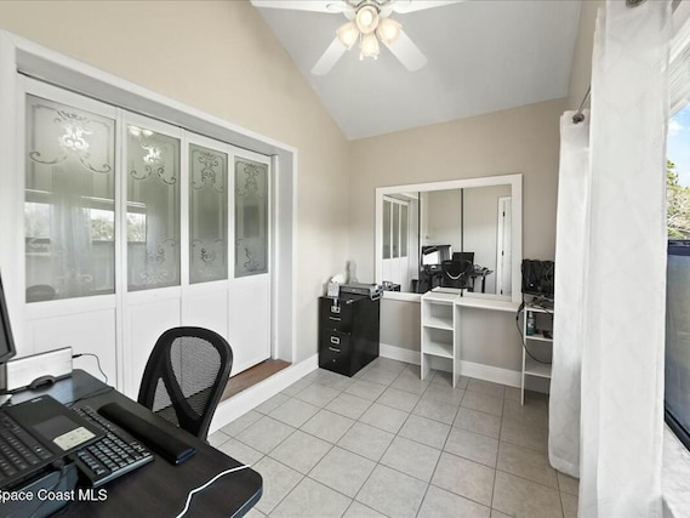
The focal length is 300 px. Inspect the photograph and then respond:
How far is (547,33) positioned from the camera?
2244 millimetres

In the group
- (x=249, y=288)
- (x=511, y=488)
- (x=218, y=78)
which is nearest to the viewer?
(x=511, y=488)

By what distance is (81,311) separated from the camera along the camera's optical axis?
1713mm

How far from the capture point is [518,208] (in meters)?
2.87

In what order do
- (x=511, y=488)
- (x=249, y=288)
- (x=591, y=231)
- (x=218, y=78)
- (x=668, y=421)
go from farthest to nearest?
1. (x=249, y=288)
2. (x=218, y=78)
3. (x=511, y=488)
4. (x=668, y=421)
5. (x=591, y=231)

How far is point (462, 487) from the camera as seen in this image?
5.73 ft

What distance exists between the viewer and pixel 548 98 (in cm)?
273

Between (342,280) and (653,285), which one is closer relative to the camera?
(653,285)

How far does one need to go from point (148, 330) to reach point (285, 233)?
4.74 feet

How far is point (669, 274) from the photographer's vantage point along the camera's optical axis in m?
1.46

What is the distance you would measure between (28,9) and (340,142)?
272 cm

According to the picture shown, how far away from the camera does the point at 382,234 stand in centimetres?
363

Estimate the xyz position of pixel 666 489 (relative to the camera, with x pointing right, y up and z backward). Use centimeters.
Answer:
(112, -81, -109)

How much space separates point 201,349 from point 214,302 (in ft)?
4.77

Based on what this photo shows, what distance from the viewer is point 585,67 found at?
6.52 ft

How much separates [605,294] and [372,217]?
2.68 m

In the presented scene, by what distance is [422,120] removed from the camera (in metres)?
3.23

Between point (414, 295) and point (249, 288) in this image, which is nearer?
point (249, 288)

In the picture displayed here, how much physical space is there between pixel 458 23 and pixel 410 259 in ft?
7.17

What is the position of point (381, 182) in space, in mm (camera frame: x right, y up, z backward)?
(425, 919, -3586)

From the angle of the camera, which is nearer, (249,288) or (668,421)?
(668,421)

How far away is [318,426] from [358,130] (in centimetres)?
312

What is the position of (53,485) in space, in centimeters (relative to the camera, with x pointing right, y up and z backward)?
(-68, -53, -66)
